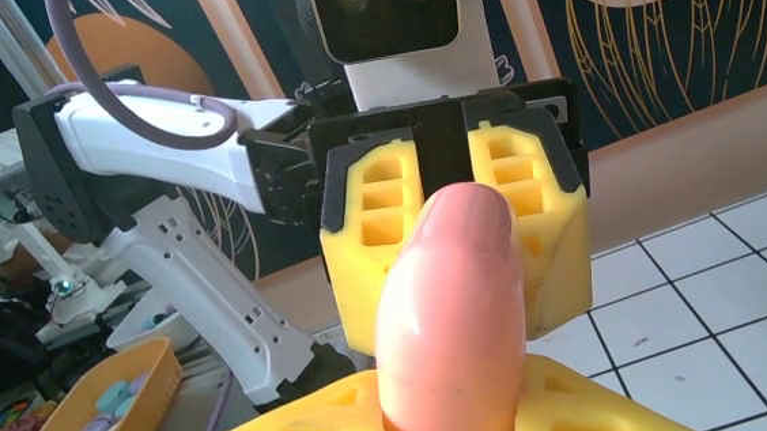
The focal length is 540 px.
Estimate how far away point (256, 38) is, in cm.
68.1
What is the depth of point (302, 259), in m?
0.808
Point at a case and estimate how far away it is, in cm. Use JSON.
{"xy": [448, 328], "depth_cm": 6.8}
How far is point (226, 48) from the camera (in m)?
0.685
